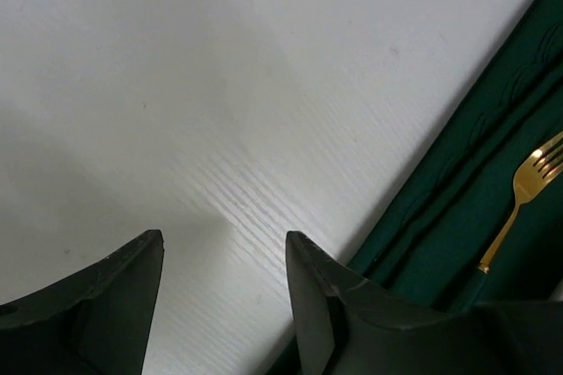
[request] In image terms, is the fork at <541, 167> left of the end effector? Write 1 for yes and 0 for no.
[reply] 0
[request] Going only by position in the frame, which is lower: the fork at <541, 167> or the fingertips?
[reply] the fingertips
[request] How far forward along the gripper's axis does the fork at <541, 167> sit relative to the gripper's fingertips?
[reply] 0.079 m
